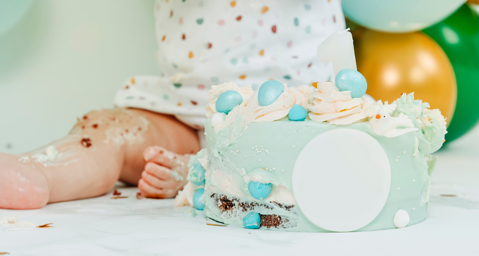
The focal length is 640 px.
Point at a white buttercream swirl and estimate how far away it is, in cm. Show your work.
Location: (336, 105)
Edges: (312, 100), (367, 112)
Size in the image = sqrt((367 - 312)**2 + (112 - 100)**2) = 56 px
Actual size ~ 3.5 cm
Depth = focal length * actual size / size in the image = 640 * 3.5 / 56 = 40.0 cm
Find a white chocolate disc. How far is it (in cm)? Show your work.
Location: (342, 179)
Edges: (325, 229), (358, 130)
Size in the image = sqrt((358 - 325)**2 + (229 - 130)**2) = 104 px
Actual size ~ 6.5 cm
Depth = focal length * actual size / size in the image = 640 * 6.5 / 104 = 40.0 cm
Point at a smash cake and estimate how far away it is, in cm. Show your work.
Location: (315, 154)
Edges: (190, 162), (441, 145)
Size in the image = sqrt((441 - 190)**2 + (162 - 145)**2) = 252 px
Actual size ~ 16.1 cm
Depth = focal length * actual size / size in the image = 640 * 16.1 / 252 = 40.9 cm
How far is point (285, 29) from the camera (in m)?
0.594
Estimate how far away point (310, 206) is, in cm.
39.9
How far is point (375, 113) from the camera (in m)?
0.397
